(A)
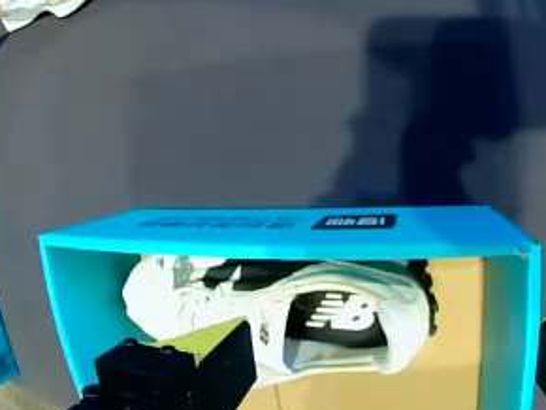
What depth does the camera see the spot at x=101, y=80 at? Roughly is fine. Approximately 43 cm.
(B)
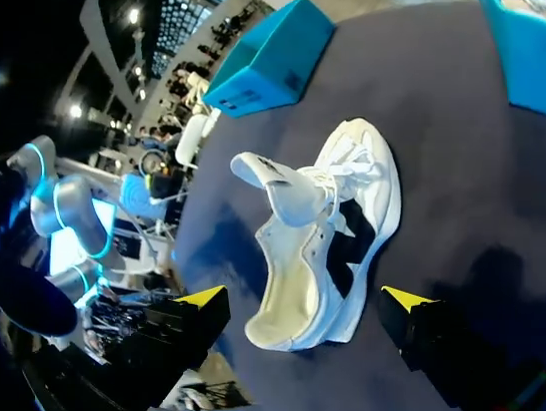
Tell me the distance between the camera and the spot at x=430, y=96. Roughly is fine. Approximately 20 cm.
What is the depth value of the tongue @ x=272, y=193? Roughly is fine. Approximately 13 cm.
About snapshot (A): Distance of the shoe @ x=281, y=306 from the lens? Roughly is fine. Approximately 27 cm.
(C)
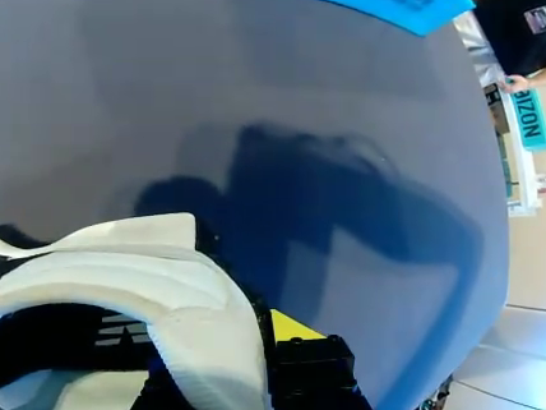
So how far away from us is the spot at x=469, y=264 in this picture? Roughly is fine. Approximately 38 cm.
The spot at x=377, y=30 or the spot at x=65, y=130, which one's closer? The spot at x=65, y=130.
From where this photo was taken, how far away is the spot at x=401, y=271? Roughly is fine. Approximately 29 cm.
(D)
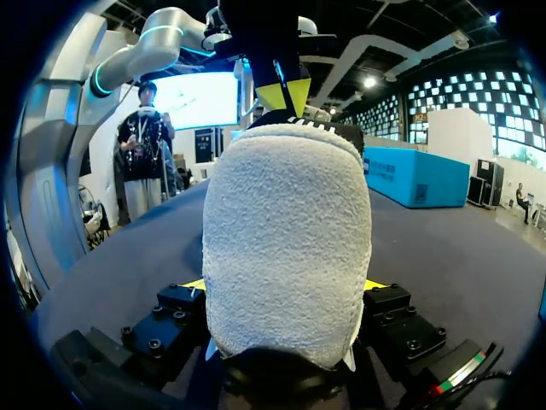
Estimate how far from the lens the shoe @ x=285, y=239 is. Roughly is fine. Approximately 5 cm.
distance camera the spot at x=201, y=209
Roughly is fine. Approximately 37 cm.
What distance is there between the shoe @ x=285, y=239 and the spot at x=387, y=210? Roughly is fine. Approximately 38 cm.
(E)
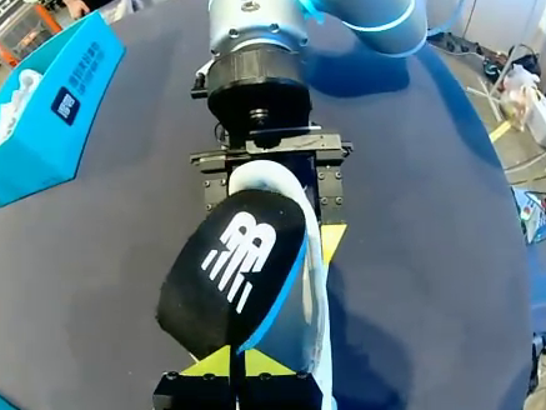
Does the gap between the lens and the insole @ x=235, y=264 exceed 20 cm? No.
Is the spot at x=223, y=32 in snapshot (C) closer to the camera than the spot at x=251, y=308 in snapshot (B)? Yes.
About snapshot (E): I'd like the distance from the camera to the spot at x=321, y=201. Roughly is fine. Approximately 20 cm.
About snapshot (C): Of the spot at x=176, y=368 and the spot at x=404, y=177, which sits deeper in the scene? The spot at x=404, y=177.
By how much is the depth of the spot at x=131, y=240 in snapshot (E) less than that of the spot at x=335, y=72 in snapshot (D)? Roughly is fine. 431 cm.
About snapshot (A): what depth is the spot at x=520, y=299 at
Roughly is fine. Approximately 20 cm.
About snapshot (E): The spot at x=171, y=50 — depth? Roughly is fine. Approximately 43 cm.
